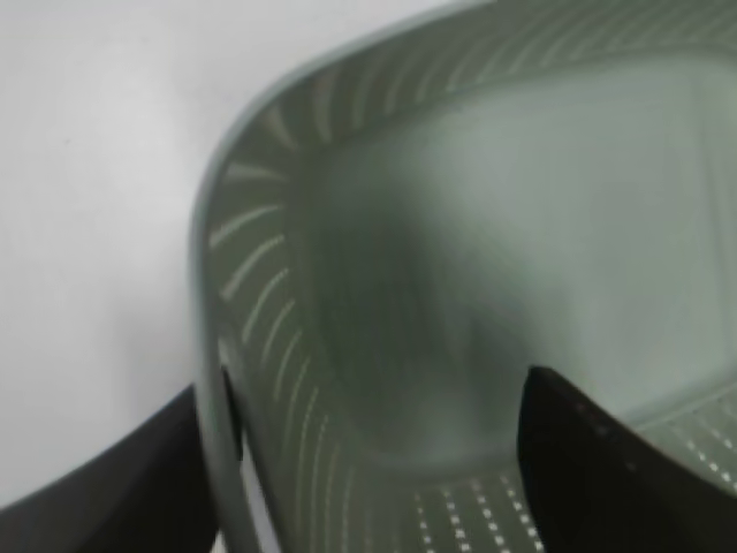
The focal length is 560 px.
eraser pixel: can't see any eraser
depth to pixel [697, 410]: 22.5 centimeters
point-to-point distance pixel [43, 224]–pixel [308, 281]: 8.0 centimeters
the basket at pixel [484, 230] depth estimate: 19.7 centimeters
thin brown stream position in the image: not found
